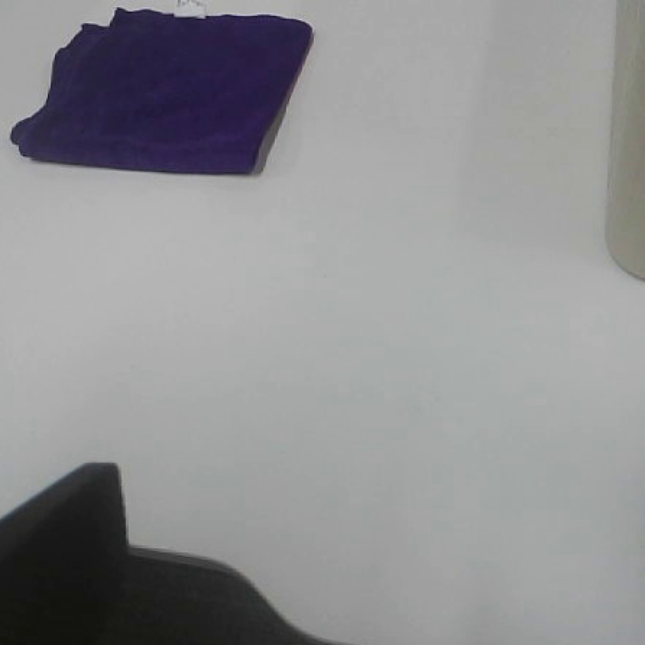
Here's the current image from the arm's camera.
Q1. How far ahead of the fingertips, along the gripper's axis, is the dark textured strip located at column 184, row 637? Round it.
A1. That'd be 15 centimeters.

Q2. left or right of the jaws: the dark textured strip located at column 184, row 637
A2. For the dark textured strip located at column 184, row 637, it's left.

